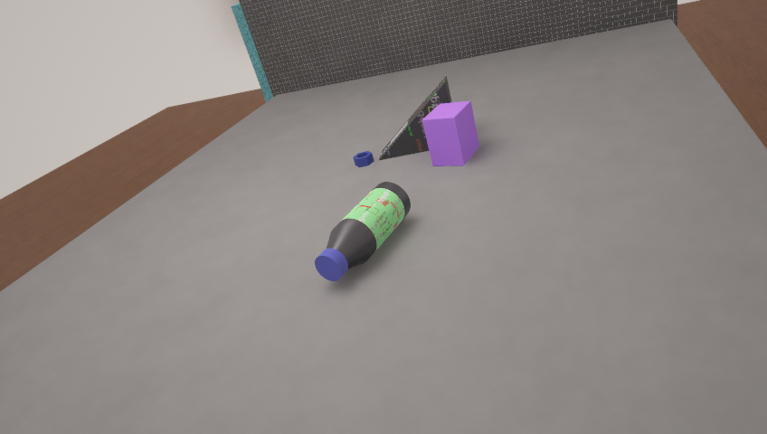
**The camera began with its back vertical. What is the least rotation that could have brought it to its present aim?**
26 degrees

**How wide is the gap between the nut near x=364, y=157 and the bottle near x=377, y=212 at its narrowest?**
17.7 centimetres

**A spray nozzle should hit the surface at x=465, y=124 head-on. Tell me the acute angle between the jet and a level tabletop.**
0 degrees

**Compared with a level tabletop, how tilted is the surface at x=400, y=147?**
90 degrees

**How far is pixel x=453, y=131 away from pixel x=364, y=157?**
15.8 centimetres

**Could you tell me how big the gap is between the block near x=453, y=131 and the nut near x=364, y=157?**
10.9 centimetres

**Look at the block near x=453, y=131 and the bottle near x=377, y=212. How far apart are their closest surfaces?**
13.5 centimetres

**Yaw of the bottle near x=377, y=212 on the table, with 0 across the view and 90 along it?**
61 degrees

